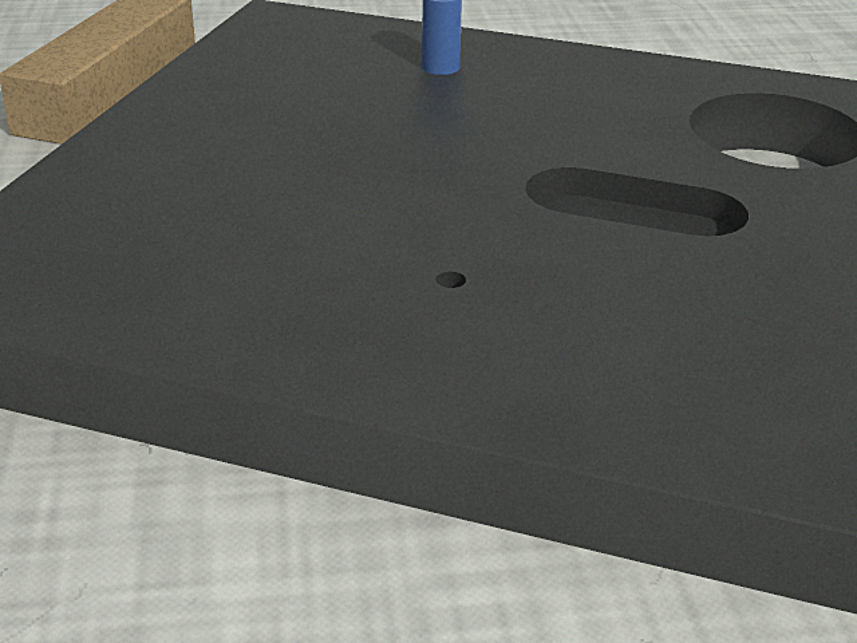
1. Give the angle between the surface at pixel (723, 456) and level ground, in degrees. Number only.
0
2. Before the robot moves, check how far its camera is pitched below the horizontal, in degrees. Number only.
34
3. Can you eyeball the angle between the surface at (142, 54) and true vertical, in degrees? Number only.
0
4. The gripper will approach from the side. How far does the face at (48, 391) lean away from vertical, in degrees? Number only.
0
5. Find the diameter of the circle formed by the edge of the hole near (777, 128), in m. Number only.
0.05
